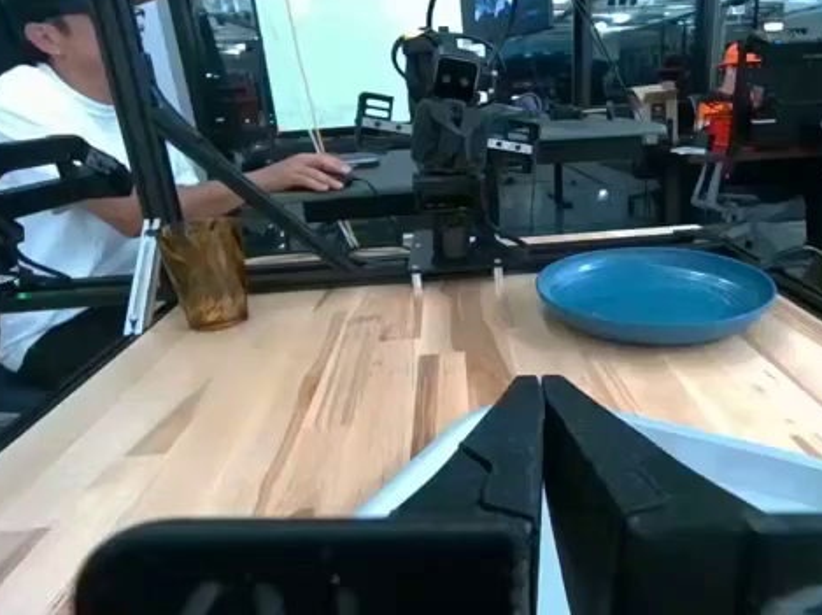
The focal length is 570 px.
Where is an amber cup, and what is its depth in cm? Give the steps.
Location: (202, 244)
Endpoints: (198, 221), (214, 331)
Apparent size = √((214 - 198)² + (331 - 221)²) = 111 px
Real size ≈ 12.4 cm
Distance = focal length · real size / apparent size = 570 · 12.4 / 111 = 63.7 cm
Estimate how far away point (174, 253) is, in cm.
61.6
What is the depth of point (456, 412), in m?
0.457
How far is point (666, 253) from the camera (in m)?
0.710
